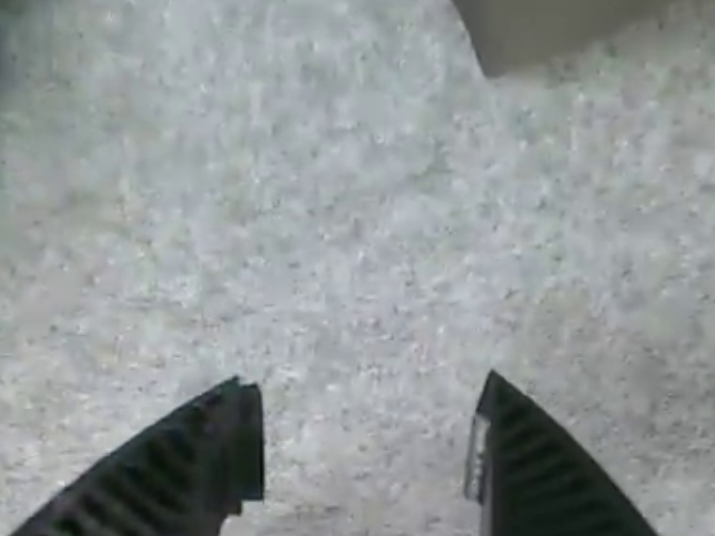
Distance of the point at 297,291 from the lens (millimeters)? 197
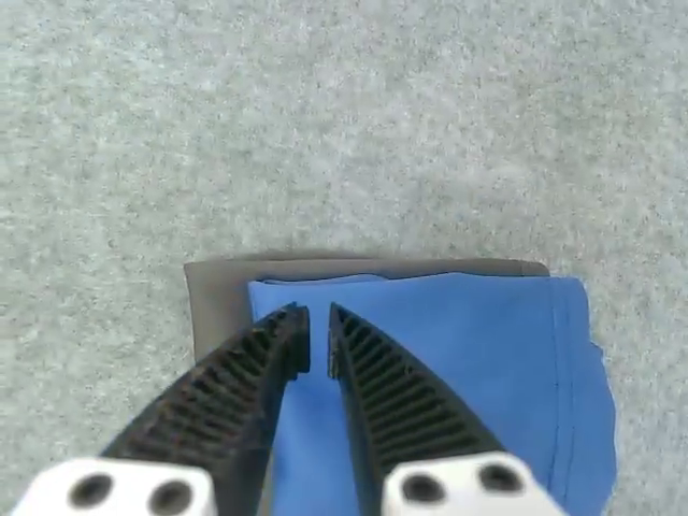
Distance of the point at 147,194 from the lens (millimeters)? 235
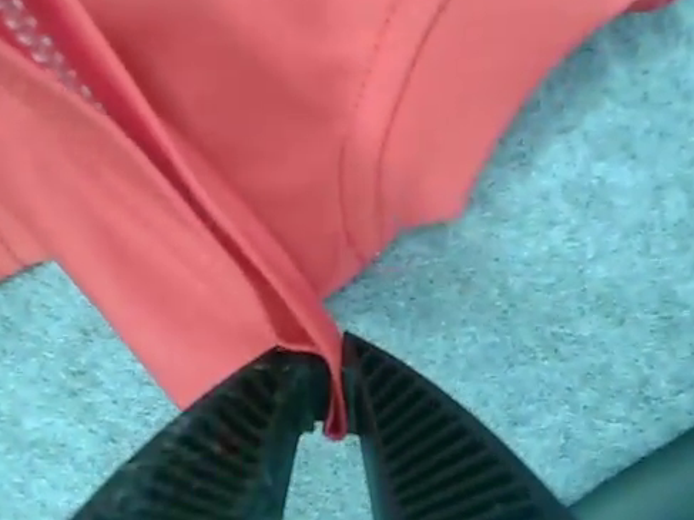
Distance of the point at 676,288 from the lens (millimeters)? 153
